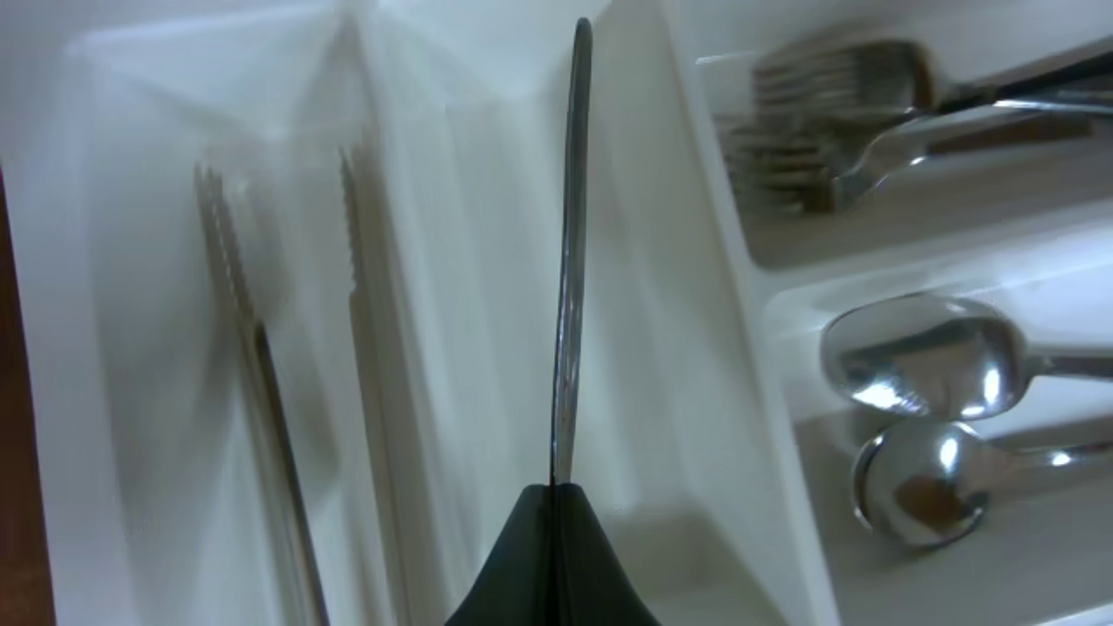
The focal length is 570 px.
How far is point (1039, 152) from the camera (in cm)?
20.4
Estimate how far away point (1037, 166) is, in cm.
20.4
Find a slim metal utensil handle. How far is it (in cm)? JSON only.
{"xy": [569, 313], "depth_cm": 19.3}
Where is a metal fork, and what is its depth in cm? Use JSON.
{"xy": [821, 167], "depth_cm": 19.8}
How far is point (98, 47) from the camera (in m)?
0.15
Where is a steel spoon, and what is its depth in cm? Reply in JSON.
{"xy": [926, 355], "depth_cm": 19.1}
